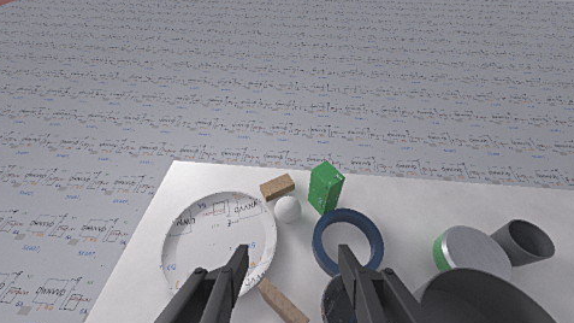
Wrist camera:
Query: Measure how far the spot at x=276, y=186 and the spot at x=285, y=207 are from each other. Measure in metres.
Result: 0.059 m.
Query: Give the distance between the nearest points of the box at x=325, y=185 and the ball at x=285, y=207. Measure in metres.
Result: 0.023 m.
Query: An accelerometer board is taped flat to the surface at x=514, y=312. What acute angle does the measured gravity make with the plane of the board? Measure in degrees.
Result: 5°.
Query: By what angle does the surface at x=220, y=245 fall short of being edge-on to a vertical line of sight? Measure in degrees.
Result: 90°.
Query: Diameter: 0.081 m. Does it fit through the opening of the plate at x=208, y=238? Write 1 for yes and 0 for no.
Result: 1
